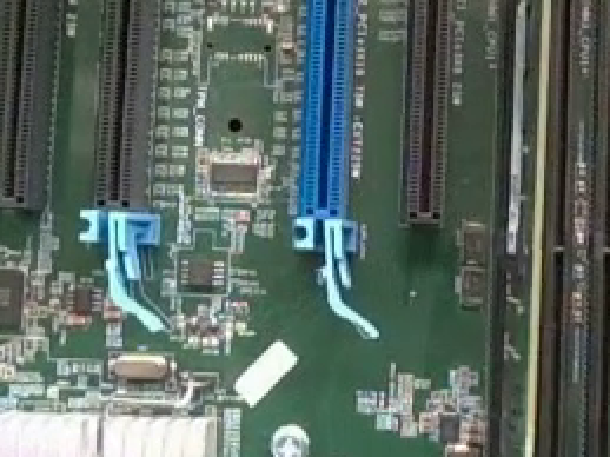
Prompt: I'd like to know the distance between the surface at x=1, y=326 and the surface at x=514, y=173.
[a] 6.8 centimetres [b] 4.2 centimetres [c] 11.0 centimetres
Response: [c]

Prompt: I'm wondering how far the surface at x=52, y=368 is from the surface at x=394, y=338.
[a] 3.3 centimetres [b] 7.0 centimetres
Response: [b]

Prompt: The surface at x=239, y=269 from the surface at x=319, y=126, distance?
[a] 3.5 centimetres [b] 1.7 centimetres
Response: [a]

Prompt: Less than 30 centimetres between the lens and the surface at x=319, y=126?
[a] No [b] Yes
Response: [b]

